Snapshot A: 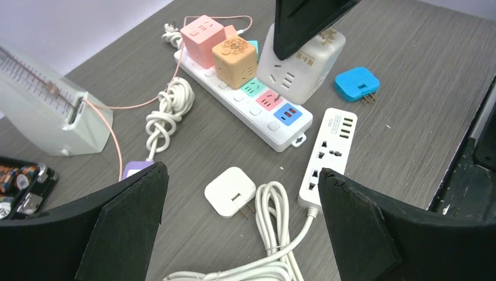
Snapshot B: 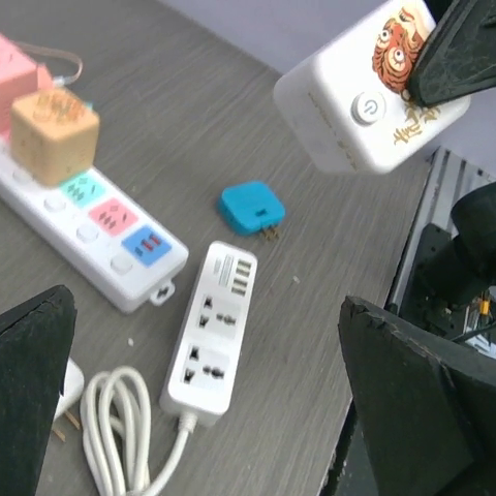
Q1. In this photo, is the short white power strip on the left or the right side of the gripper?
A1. left

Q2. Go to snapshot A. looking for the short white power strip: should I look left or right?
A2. right

